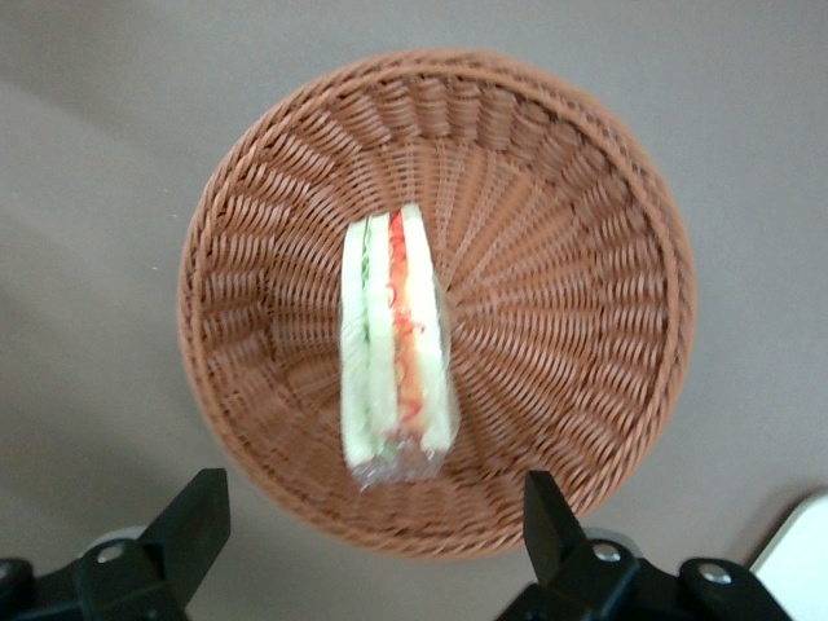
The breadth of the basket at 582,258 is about 28.9 centimetres.
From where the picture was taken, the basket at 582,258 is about 31.4 centimetres away.
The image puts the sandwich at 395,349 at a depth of 22.5 centimetres.
